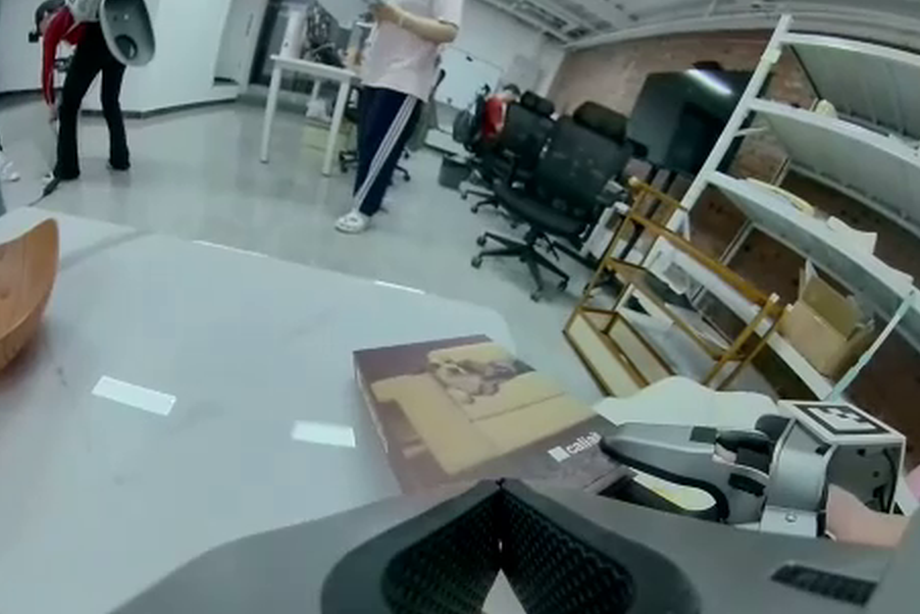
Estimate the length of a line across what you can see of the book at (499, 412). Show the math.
Real span ≈ 17.0 cm
Edges: (372, 414), (595, 412)
Span in pixels = √((595 − 372)² + (414 − 412)²) = 223 px
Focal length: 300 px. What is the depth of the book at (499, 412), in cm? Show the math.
Distance = focal length × real span ÷ span in pixels = 300 × 17.0 ÷ 223 = 22.9 cm
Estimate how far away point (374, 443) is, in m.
0.26
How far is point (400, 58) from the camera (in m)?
1.23
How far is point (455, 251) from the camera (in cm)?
181.0
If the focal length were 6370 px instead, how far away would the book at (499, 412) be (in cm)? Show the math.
Distance = focal length × real span ÷ span in pixels = 6370 × 17.0 ÷ 223 = 485.6 cm
